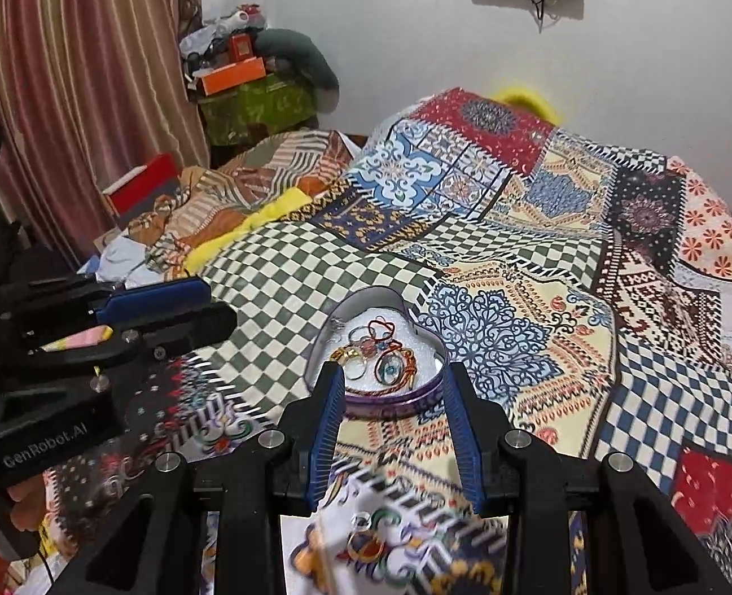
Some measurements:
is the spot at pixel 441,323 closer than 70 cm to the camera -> yes
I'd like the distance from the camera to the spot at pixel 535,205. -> Estimated at 47.4 cm.
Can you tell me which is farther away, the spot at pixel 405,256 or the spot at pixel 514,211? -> The spot at pixel 514,211, by depth.
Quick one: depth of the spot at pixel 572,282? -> The depth is 29.1 cm.
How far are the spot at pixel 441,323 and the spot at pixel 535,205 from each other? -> Around 32.1 cm.
